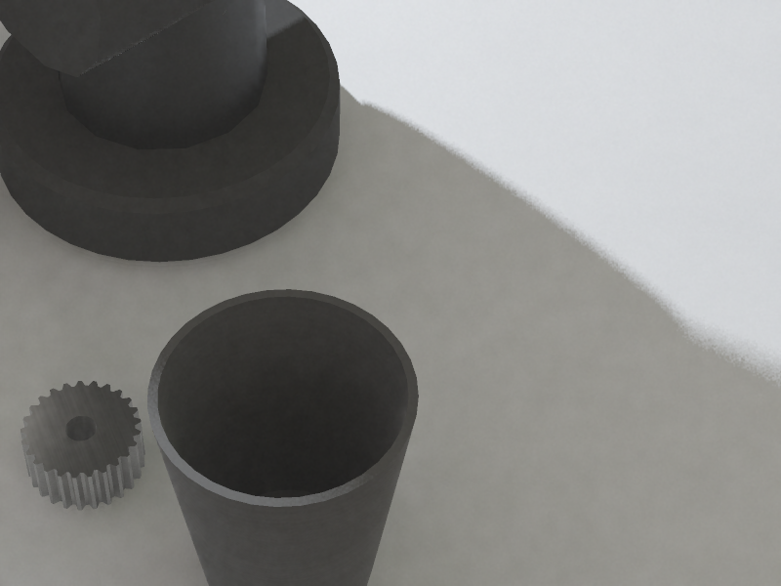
Input: distance from camera to the gear @ (83, 444)? Round it.
Output: I'd estimate 25 inches.
Input: Tell me how far into the scene the spot at (30, 3) sits, measured from the camera. Round it.
Output: 25 inches from the camera.
Input: Is the spot at (190, 449) in excess of 10 inches from the lens? Reply YES or NO.
Output: YES.
Input: Check whether the distance from the camera to the cup @ (283, 435) is below 9.8 inches. Reply YES or NO.
Output: NO.
